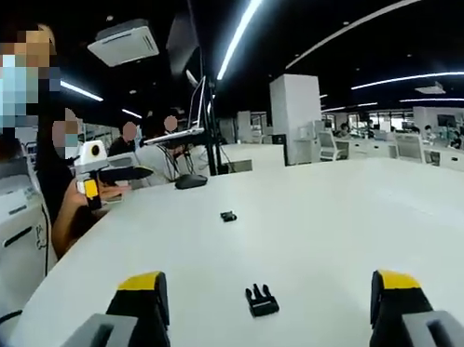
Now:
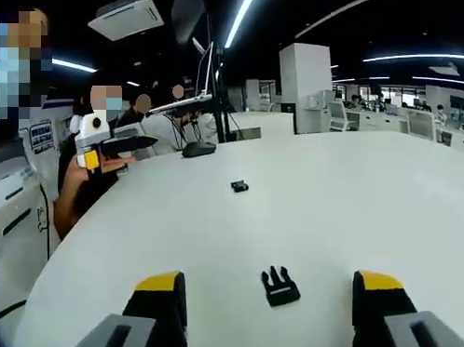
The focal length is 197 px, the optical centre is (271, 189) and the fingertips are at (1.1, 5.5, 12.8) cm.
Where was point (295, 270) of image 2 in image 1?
[277, 287]
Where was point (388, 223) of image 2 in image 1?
[370, 244]
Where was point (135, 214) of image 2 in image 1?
[130, 240]
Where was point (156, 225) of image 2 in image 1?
[151, 250]
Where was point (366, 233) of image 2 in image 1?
[349, 253]
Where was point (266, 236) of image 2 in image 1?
[251, 260]
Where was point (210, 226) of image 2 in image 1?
[201, 252]
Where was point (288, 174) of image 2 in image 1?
[276, 204]
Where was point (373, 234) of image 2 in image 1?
[355, 255]
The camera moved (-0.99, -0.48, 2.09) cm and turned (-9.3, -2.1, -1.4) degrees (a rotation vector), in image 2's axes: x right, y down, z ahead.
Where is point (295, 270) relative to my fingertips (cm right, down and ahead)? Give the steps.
In image 1: (277, 287)
Lens distortion: too large to triangulate
Estimated depth ≈ 14.3 cm
Right of the camera ≈ 1.9 cm
Down from the camera ≈ 6.2 cm
From the fingertips = (right, down, depth) - fingertips = (1.9, 6.2, 14.3) - (1.1, 5.5, 12.8) = (0.8, 0.7, 1.5) cm
Would the fingertips close on that exact spot? no
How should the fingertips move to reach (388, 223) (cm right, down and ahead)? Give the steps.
In image 1: (370, 244)
Lens distortion: too large to triangulate
Estimated depth ≈ 18.3 cm
Right of the camera ≈ 12.6 cm
Down from the camera ≈ 3.7 cm
From the fingertips = (right, down, depth) - fingertips = (12.6, 3.7, 18.3) - (1.1, 5.5, 12.8) = (11.5, -1.8, 5.5) cm
Would the fingertips close on that exact spot? no
